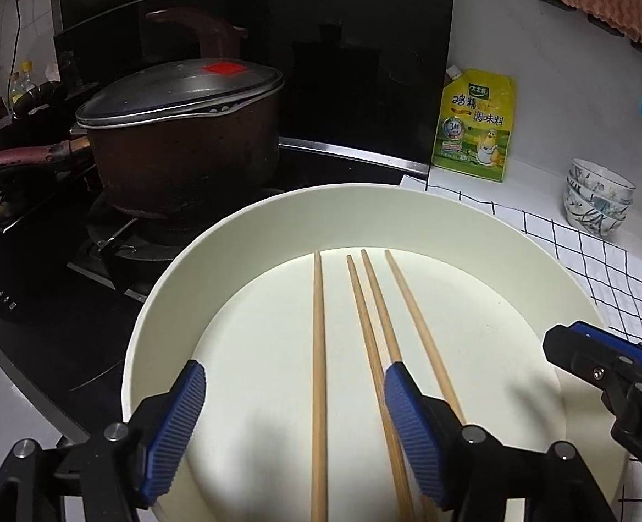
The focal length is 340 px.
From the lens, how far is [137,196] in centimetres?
23.9

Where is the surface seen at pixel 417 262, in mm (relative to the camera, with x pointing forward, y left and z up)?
(281, -83, 0)

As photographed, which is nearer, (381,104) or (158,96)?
(158,96)

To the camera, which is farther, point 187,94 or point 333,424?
point 187,94

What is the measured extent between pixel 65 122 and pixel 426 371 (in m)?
0.503

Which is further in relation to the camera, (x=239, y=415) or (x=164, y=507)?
(x=239, y=415)

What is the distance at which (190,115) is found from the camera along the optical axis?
0.198 m

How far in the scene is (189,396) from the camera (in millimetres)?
96

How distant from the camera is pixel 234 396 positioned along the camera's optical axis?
18.1 centimetres

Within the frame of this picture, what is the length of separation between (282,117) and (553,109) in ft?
1.487

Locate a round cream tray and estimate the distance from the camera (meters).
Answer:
(274, 220), 0.246 meters

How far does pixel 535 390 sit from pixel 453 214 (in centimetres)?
15.1

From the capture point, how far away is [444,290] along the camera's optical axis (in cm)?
25.8

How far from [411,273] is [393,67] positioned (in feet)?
1.037

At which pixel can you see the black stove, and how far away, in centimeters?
(37,297), 25.8 centimeters

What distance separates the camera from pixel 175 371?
0.577 ft

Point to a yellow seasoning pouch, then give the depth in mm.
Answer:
[477, 126], 464 mm

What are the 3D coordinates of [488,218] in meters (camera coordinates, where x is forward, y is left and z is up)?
(0.246, -0.135, 0.035)

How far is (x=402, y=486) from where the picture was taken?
0.145 metres

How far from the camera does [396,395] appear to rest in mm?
106

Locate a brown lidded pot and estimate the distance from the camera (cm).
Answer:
(181, 143), 21.4 cm
